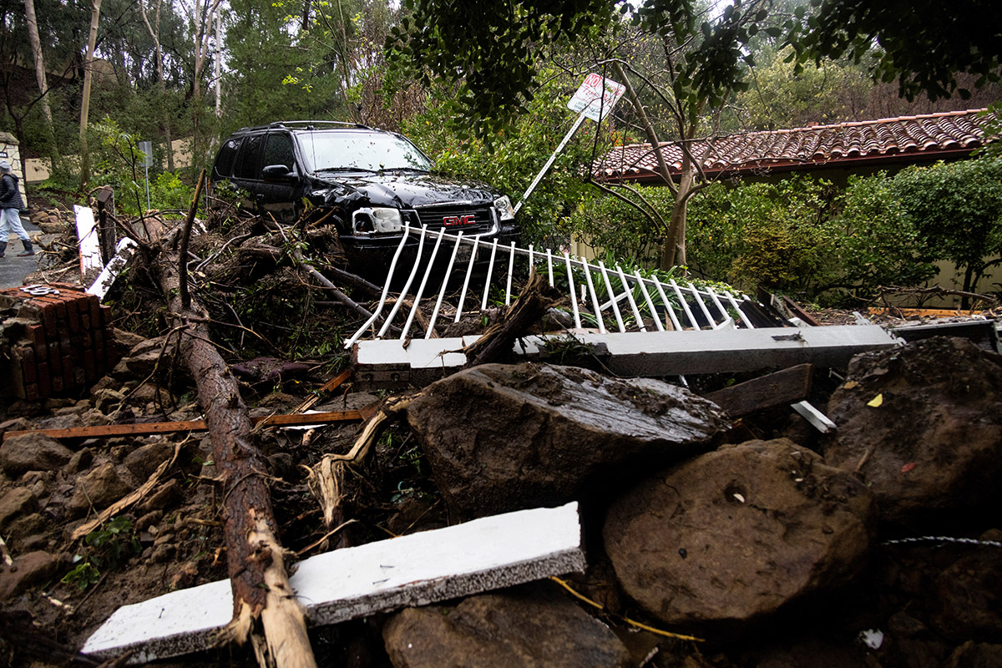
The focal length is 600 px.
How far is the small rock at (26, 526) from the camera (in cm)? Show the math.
Edges: (6, 536), (46, 519)
Actual size: about 21.5 cm
Size in the image = sqrt((46 - 6)^2 + (536 - 519)^2) = 43 px
Distance from the camera = focal length * actual size / size in the image = 600 * 21.5 / 43 = 300.0 cm
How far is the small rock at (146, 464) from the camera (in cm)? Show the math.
Edges: (134, 476), (170, 442)
Actual size: about 27.8 cm
Size in the image = sqrt((170 - 134)^2 + (476 - 442)^2) = 50 px
Distance from the camera = focal length * actual size / size in the image = 600 * 27.8 / 50 = 333.6 cm
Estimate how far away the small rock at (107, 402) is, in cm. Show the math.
Edges: (94, 395), (124, 395)
Actual size: about 21.4 cm
Size in the image = 124 - 94 = 30 px
Distance from the camera = focal length * actual size / size in the image = 600 * 21.4 / 30 = 428.0 cm
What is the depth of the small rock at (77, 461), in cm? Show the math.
Edges: (88, 447), (68, 475)
Actual size: about 19.7 cm
Size in the image = sqrt((88 - 68)^2 + (475 - 447)^2) = 34 px
Distance from the camera = focal length * actual size / size in the image = 600 * 19.7 / 34 = 347.6 cm
